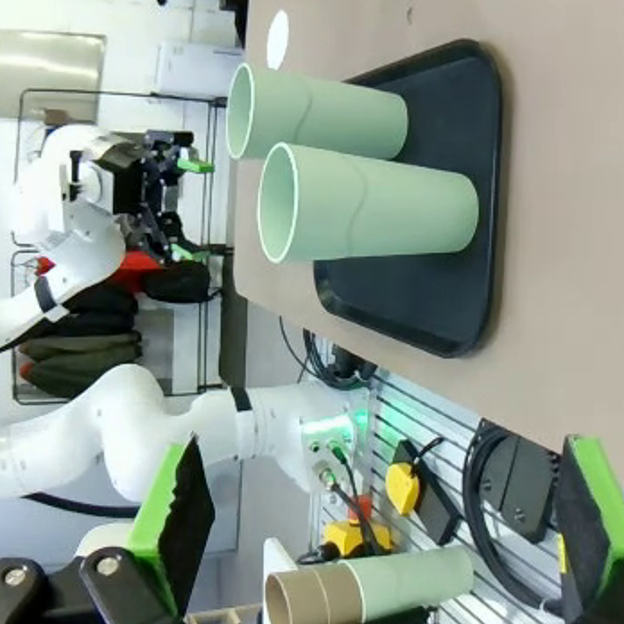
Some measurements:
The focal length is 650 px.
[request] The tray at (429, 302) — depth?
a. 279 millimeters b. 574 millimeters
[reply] b
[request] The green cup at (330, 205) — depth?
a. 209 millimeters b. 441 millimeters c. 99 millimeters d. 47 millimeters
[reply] b
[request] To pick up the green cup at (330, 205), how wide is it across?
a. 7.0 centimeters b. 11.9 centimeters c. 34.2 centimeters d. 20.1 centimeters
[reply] a
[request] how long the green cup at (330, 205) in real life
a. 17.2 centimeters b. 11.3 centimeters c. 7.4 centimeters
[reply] a
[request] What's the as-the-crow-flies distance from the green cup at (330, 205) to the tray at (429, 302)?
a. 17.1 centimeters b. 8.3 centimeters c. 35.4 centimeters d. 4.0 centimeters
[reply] a
